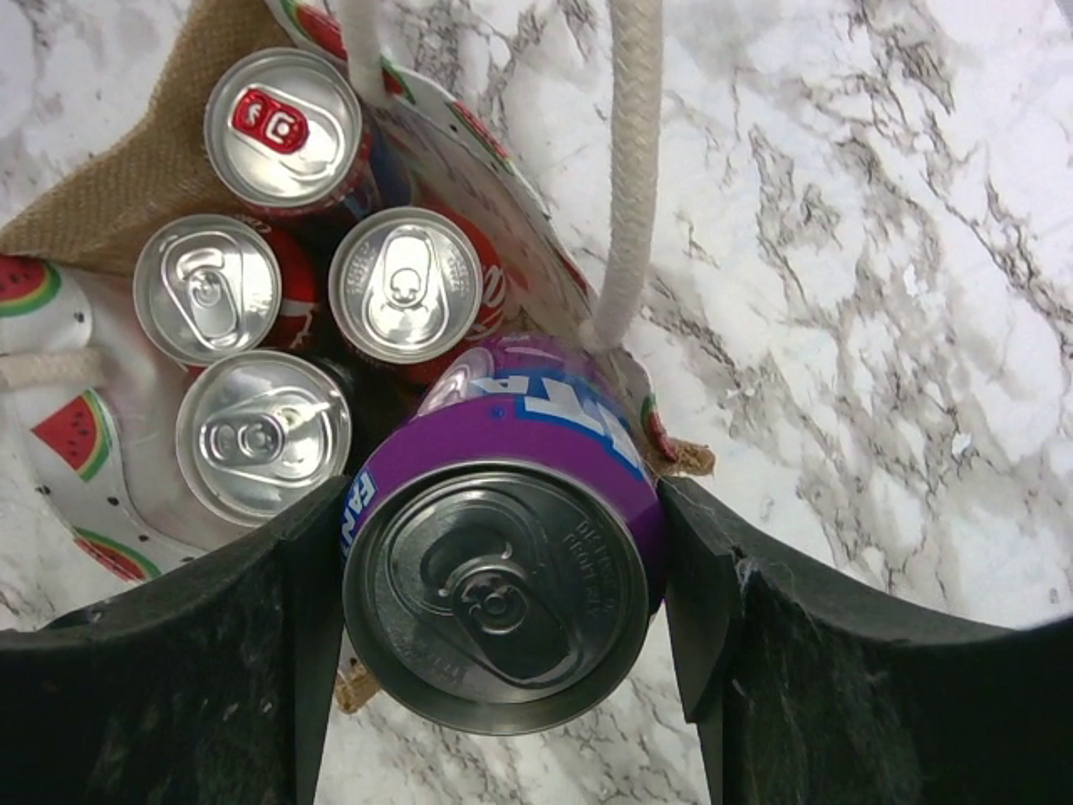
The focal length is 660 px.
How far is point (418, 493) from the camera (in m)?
0.114
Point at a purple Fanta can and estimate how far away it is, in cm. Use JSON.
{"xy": [505, 544], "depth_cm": 11.4}
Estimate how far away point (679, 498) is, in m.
0.125
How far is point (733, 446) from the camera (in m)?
0.338
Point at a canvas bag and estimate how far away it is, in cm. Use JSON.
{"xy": [91, 225], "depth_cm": 21.3}
